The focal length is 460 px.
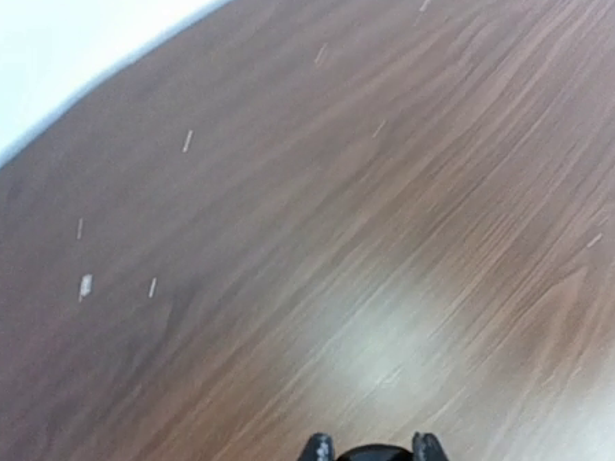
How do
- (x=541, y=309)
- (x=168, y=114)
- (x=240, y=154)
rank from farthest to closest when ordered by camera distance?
1. (x=168, y=114)
2. (x=240, y=154)
3. (x=541, y=309)

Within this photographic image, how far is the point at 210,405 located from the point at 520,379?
199 millimetres

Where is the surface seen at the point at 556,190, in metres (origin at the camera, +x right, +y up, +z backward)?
(0.194, 0.031, -0.323)

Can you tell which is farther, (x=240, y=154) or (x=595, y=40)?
(x=595, y=40)

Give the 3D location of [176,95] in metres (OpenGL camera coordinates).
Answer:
(-0.117, 0.117, -0.384)

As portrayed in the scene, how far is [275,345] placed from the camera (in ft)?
0.946

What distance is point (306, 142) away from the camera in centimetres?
35.4

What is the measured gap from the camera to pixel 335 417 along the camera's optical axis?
0.875 ft

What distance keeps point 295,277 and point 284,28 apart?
24.9cm

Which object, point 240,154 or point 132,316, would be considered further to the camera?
point 240,154

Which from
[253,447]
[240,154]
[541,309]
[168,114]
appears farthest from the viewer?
[168,114]

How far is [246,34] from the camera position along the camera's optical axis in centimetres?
41.3

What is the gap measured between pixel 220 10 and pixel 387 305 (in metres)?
0.340

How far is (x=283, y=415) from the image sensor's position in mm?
269

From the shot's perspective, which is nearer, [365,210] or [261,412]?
[261,412]

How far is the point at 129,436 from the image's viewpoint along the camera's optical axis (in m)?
0.267

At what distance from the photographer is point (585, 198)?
1.044ft

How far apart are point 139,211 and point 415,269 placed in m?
0.207

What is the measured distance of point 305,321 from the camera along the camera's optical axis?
29.4 centimetres

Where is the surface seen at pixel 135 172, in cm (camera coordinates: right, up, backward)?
(-13.9, 4.5, -35.2)

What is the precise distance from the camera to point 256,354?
0.286 m

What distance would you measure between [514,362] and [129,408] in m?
0.253

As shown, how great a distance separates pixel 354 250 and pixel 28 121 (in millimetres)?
338
